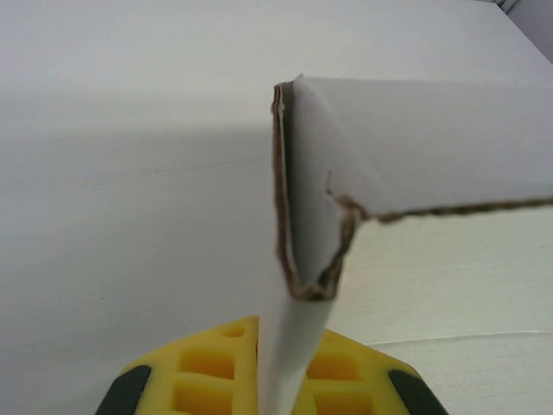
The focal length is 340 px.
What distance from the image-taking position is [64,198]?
0.693ft

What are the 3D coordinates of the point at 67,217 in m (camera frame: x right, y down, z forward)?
(-0.126, 0.006, 0.206)

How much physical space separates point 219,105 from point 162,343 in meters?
0.194

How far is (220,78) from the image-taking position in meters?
0.307

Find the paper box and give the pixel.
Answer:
[415, 147]

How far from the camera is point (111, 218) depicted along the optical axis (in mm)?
213

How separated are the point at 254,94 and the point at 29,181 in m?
0.189

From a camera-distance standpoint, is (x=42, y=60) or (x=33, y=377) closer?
(x=33, y=377)

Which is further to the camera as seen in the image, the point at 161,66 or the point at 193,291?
the point at 161,66

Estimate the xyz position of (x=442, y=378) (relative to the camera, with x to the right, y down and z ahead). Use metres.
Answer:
(0.112, 0.113, 0.222)

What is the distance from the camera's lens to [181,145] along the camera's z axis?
0.843 feet

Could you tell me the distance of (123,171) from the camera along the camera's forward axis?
0.761ft

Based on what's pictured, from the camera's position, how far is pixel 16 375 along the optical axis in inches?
6.35

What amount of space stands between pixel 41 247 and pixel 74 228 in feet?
0.065

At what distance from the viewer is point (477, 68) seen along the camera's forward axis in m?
0.464

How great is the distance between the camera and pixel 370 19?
0.449m

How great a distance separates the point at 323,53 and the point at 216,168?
8.28 inches

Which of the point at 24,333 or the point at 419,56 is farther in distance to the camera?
the point at 419,56
